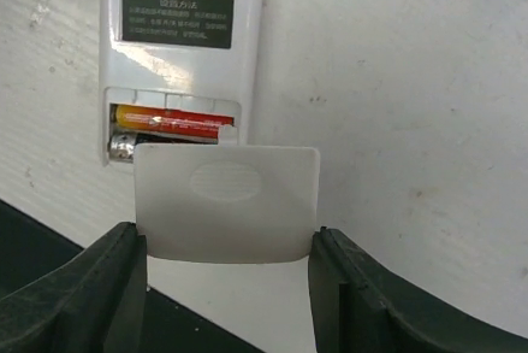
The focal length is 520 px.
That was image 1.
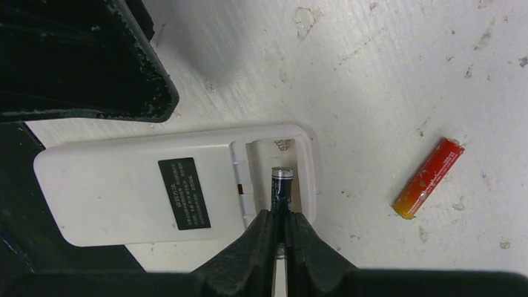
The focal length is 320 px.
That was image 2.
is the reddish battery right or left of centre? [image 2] Right.
